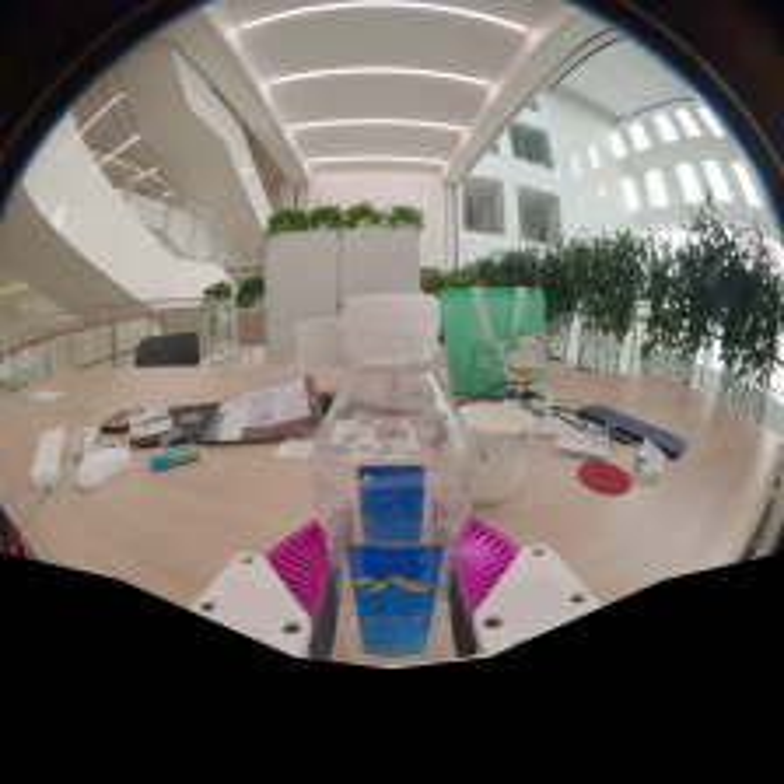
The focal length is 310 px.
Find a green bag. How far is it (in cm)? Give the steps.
Pixel: (491, 337)
Edge pixels: (491, 288), (491, 383)
Span in the image = 383 - 288 = 95 px
Actual span ~ 21.7 cm
Depth = focal length * actual span / span in the image = 310 * 21.7 / 95 = 70.8 cm
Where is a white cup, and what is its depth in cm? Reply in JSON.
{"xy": [498, 432], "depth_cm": 27.9}
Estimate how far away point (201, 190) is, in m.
3.585
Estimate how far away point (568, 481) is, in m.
0.345
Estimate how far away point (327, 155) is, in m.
6.023
